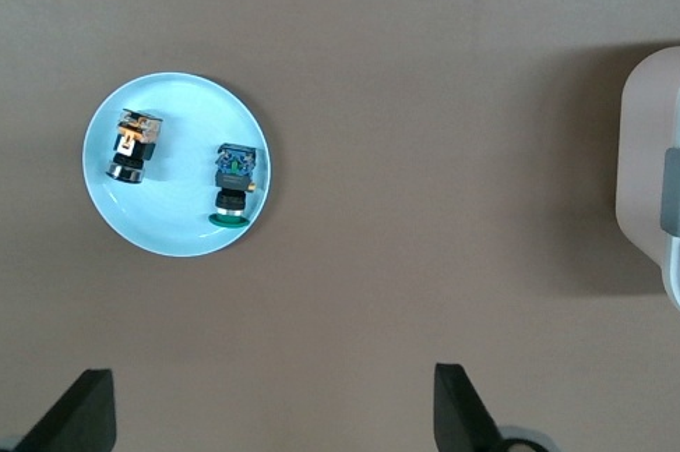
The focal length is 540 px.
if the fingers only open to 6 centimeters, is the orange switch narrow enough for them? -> Yes.
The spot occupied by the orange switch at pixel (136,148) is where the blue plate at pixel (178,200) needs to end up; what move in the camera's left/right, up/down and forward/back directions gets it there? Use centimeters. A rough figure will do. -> Left 3 centimeters, up 5 centimeters, back 4 centimeters.
